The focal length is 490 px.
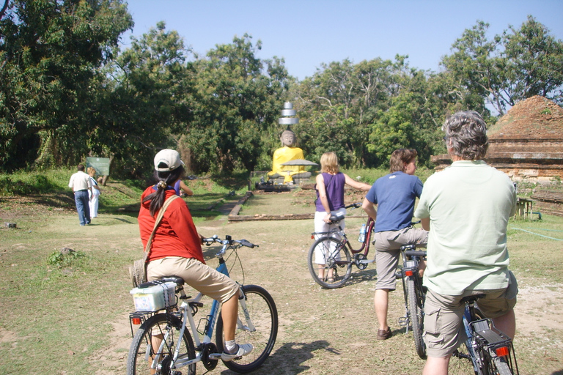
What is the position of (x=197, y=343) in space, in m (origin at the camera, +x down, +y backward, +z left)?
(1.06, -3.33, 0.57)

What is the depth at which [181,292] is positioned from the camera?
334 cm

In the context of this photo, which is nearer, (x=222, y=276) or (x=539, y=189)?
(x=222, y=276)

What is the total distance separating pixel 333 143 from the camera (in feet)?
148

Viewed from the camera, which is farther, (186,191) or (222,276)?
(186,191)

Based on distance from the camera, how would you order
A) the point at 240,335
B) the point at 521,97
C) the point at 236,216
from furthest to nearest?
the point at 521,97 → the point at 236,216 → the point at 240,335

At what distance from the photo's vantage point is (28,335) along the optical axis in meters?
4.62

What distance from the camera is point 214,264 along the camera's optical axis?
797 centimetres

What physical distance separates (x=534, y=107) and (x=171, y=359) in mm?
19539

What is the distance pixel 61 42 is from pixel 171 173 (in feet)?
41.9

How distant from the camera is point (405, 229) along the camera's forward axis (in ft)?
14.2

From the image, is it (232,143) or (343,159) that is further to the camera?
(343,159)

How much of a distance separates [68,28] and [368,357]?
13.7m

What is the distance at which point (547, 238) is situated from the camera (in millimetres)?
9156

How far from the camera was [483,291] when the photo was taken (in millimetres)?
2479

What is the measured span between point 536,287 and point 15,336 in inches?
223

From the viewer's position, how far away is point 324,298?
19.1 ft

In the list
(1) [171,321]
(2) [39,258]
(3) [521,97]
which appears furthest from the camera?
(3) [521,97]

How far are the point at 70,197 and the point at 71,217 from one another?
412cm

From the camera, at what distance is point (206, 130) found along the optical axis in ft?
116

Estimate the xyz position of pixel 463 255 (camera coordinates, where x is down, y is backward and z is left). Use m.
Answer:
(0.35, -2.51, -0.93)

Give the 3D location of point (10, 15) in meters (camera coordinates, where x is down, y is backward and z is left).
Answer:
(-4.94, -14.08, 7.78)

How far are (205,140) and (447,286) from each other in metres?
32.9
